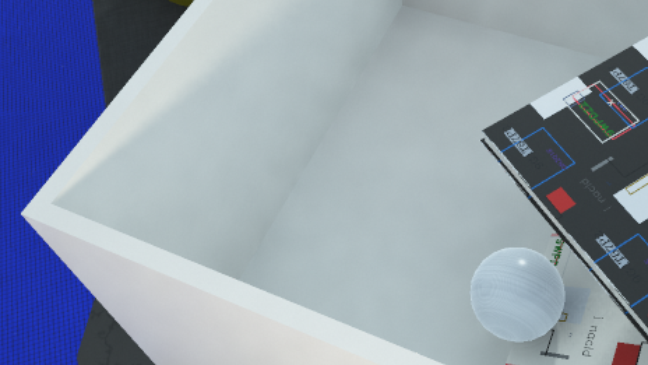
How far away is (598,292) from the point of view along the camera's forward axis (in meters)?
0.44

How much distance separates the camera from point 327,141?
602 millimetres

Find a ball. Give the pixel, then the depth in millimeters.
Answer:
[517, 294], 414 millimeters

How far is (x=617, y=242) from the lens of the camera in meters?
0.35

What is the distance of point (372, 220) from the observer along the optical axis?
55.6cm

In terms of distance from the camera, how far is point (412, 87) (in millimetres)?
624

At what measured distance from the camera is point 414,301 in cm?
51.6

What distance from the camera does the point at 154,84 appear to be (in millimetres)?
369

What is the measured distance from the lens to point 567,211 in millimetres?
358
